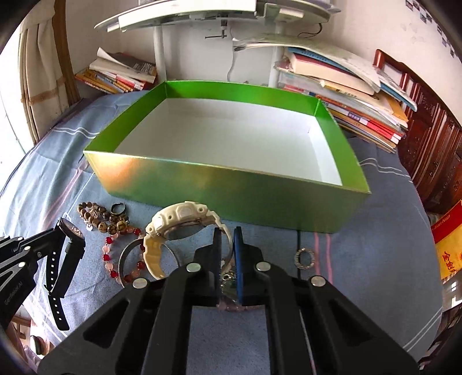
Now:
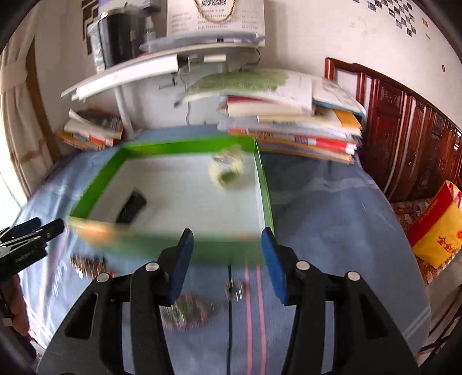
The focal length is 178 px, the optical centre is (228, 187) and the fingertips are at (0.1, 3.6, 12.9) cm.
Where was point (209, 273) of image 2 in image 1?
[274, 235]
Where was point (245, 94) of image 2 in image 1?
[316, 55]
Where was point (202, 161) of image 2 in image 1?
[258, 112]
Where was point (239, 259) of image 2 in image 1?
[308, 226]
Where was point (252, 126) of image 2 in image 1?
[313, 90]
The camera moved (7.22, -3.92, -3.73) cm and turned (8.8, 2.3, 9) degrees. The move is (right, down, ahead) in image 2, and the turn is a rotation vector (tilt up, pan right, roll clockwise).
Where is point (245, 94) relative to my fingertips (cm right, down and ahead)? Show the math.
Same point in image 1: (316, 55)
Lens distortion: too large to triangulate
Estimated depth ≈ 25.1 cm
Right of the camera ≈ 2.7 cm
Down from the camera ≈ -14.6 cm
Offset = (right, down, depth) − fingertips = (2.7, -14.6, 25.1) − (0.1, 3.6, 12.9) = (2.6, -18.2, 12.2) cm
Between the fingers? no
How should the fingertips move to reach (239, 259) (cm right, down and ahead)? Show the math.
Same point in image 1: (308, 226)
Lens distortion: too large to triangulate
Estimated depth ≈ 19.0 cm
Right of the camera ≈ 1.2 cm
Down from the camera ≈ 8.2 cm
Offset = (right, down, depth) − fingertips = (1.2, 8.2, 19.0) − (0.1, 3.6, 12.9) = (1.1, 4.6, 6.1) cm
Between the fingers? no
